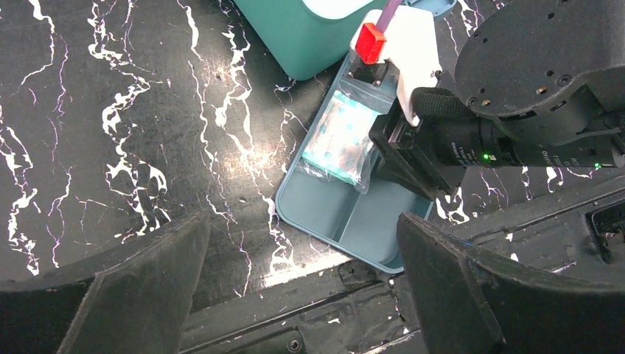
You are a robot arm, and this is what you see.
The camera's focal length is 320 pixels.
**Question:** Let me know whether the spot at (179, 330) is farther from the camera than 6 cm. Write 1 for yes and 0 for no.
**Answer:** 1

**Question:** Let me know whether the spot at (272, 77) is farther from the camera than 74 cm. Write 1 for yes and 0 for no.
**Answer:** 0

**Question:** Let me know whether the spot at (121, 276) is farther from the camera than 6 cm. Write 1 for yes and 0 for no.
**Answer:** 1

